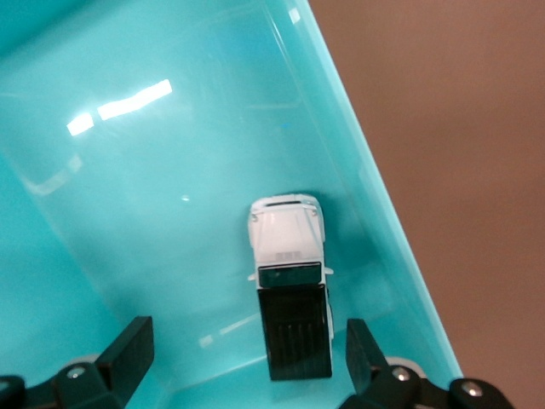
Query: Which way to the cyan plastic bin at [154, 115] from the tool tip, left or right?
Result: That's left.
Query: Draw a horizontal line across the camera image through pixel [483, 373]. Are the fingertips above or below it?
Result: The fingertips appear above pixel [483, 373] in the camera image.
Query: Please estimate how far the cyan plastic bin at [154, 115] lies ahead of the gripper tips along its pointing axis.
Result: It's 8.5 centimetres.
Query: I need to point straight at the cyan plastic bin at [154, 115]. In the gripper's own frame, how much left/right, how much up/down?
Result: It's 7.4 centimetres to the left and 11.5 centimetres up.
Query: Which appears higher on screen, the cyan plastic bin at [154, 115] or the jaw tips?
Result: In the 2D image, the cyan plastic bin at [154, 115] appears higher than the jaw tips.
